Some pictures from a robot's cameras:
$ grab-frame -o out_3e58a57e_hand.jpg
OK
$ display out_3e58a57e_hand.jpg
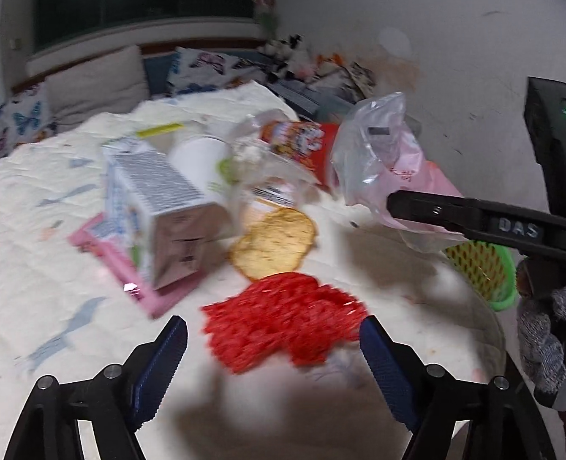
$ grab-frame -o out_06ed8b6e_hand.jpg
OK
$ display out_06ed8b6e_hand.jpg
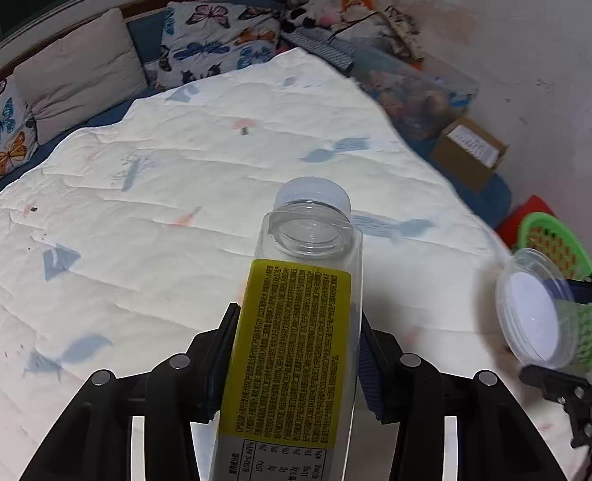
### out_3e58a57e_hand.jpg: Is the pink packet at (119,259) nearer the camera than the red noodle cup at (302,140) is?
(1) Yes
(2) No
1

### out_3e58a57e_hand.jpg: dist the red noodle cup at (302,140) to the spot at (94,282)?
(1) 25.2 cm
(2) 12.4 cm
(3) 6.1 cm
1

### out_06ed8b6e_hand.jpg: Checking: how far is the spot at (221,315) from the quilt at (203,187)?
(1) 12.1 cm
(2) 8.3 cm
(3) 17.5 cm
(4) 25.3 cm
1

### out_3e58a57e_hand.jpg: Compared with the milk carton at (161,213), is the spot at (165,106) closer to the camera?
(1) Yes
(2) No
2

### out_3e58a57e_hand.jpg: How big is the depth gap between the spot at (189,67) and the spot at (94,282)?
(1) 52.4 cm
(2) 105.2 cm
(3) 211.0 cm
2

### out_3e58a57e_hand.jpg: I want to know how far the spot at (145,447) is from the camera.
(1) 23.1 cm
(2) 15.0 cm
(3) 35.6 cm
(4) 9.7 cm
4

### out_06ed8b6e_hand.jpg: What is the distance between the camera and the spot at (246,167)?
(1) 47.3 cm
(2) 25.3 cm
2

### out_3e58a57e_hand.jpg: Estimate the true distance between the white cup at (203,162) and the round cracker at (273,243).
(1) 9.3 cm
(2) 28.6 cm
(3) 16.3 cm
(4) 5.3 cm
1

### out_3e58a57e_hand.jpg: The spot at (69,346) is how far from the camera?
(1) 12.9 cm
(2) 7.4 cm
1

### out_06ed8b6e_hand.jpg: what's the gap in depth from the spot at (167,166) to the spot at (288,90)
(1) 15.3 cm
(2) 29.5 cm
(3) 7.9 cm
3

